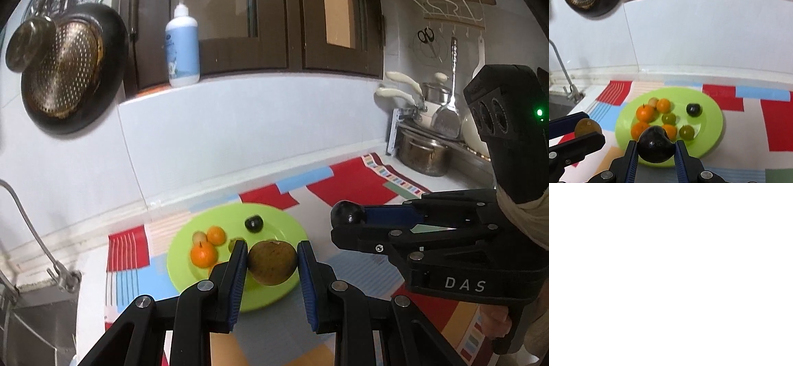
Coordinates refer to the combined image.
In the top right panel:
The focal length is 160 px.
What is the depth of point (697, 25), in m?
0.33
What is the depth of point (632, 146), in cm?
10.5
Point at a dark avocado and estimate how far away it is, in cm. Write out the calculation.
Location: (655, 144)
Edges: (643, 131), (664, 161)
Apparent size = √((664 - 643)² + (161 - 131)²) = 37 px
Actual size ≈ 2.7 cm
Distance = focal length × actual size / apparent size = 160 × 2.7 / 37 = 11.7 cm
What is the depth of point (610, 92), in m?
0.46
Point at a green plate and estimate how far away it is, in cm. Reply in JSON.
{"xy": [708, 128], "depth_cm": 28.7}
